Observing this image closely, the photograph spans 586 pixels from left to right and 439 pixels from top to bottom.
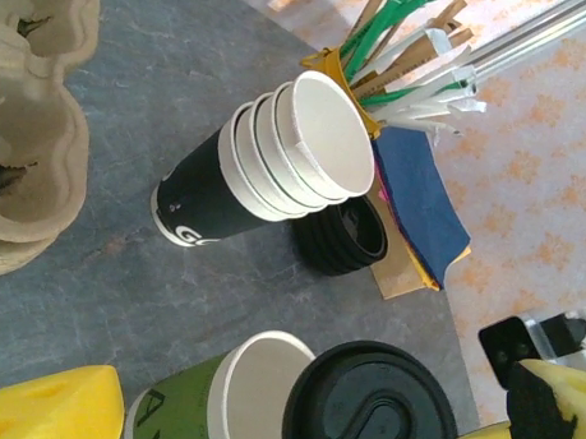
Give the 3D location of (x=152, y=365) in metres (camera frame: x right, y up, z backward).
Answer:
(-0.096, -0.100, -0.351)

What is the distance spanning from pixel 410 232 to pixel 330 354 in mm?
351

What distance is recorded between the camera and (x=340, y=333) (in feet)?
1.732

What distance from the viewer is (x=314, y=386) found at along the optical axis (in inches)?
9.58

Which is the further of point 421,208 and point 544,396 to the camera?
point 421,208

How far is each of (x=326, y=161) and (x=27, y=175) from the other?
0.169m

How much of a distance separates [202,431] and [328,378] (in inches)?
2.81

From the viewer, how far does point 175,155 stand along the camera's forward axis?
0.436m

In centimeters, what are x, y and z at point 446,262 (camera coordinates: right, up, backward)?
(19.8, -5.5, -64.5)

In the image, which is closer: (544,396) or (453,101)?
(544,396)

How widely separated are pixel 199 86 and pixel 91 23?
0.186 meters

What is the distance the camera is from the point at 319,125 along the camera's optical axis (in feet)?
1.070

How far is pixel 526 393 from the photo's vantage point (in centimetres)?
8.5

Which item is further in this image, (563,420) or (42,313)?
(42,313)

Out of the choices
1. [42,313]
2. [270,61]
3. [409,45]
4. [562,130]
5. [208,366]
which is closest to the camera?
[208,366]

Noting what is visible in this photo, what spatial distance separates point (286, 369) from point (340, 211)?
0.248 metres

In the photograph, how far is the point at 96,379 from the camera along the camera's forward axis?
87mm

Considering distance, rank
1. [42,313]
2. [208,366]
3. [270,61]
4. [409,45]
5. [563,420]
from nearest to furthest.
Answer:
[563,420]
[208,366]
[42,313]
[409,45]
[270,61]

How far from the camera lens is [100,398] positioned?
0.289 ft

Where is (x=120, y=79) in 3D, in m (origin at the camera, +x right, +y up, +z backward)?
(-0.143, 0.117, -0.417)

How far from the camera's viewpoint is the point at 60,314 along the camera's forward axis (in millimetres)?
315

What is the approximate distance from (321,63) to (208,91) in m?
0.116

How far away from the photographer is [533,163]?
2.536 feet
